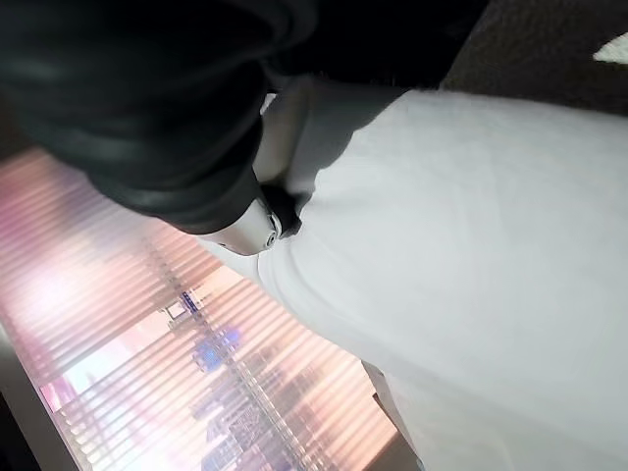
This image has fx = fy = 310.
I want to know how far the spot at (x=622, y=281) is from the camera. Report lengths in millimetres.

The spot at (x=622, y=281) sits about 67 mm away.

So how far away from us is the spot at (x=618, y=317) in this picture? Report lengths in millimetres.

Depth: 69 mm.

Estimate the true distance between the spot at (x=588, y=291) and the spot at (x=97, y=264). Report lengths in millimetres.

I'd say 1381 mm.

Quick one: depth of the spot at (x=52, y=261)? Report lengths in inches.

Roughly 44.3 in.

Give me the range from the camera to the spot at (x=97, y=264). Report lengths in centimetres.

About 117.6 cm.

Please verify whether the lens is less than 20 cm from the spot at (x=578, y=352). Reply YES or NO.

YES

